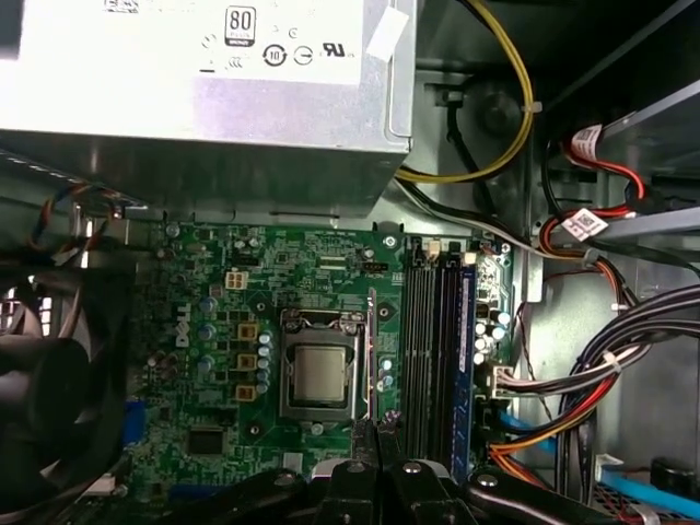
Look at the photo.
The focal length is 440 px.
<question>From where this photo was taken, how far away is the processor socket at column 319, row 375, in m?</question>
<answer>0.259 m</answer>
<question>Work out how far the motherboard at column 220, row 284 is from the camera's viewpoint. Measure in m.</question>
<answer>0.263 m</answer>
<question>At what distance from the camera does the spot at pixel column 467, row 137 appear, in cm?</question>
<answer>28.2 cm</answer>
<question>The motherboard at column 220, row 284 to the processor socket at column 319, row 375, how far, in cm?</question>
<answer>8.1 cm</answer>
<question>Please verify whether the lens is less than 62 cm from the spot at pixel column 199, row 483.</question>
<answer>Yes</answer>
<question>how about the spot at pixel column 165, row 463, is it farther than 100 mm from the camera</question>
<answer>Yes</answer>
